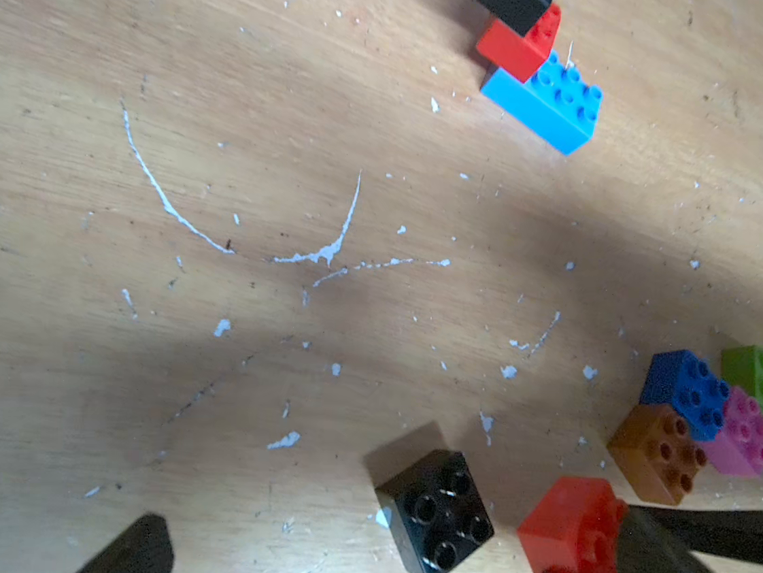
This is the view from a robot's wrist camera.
**Which side of the long light-blue brick at pixel 549,102, left or right from the camera's view, is nearer to the green brick at pixel 762,381 for a hand to reach in?**
right

**With columns numbered from the right edge, is the column shift that would bring the pink brick at pixel 742,436 to the centre positive or negative?**
positive

**Suppose a robot must pull the orange brick at pixel 657,454, not push it, so it ends up further off-centre in the image. Which side of the orange brick at pixel 657,454 should the gripper hold, left or right?**
right

**The arm nudges the small red brick at pixel 519,41 directly toward the orange brick at pixel 657,454. In which image direction does the small red brick at pixel 519,41 move, left or right?**
right

**If a robot sorting these two by position mixed up its rule and ordered them right-to-left instead of left-to-right, which comes first, the long light-blue brick at pixel 549,102 or the pink brick at pixel 742,436?**
the pink brick

**Sweeping your eyes right to left across the picture, which one do you see second, the small red brick at pixel 519,41 or the green brick at pixel 762,381?**
the small red brick

